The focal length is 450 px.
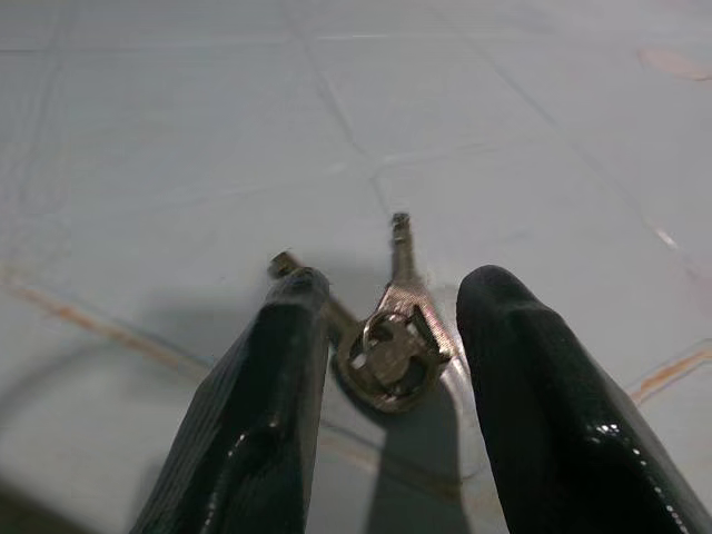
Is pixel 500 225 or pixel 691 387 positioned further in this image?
pixel 500 225

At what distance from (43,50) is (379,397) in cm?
21.7

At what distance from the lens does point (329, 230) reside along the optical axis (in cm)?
15.0

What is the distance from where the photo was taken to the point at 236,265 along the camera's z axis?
0.441 feet

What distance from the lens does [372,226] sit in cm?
15.5

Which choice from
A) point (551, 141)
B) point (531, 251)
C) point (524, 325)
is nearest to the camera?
point (524, 325)

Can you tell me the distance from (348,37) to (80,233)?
7.86 inches

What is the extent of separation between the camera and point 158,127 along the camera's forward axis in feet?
0.582

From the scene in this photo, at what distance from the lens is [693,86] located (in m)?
0.309

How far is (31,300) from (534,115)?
22.9 centimetres

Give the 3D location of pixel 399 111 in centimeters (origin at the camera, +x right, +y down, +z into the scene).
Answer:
(2.1, -7.1, 21.4)

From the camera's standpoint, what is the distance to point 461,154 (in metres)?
0.196

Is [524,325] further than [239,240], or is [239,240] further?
[239,240]

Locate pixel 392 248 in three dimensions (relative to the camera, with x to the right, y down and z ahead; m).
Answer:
(0.012, -0.004, 0.149)

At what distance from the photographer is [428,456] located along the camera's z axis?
0.104 metres

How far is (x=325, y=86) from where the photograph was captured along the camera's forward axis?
0.221 metres

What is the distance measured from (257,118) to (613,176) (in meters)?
0.160

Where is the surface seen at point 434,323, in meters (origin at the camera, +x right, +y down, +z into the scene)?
(0.022, 0.017, 0.127)

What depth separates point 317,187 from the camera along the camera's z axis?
0.165 m

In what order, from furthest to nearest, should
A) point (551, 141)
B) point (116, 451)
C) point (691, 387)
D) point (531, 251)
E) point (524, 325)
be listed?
point (551, 141) → point (531, 251) → point (691, 387) → point (116, 451) → point (524, 325)

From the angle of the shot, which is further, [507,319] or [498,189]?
[498,189]

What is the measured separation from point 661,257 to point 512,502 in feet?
0.441

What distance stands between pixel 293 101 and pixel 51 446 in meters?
0.161
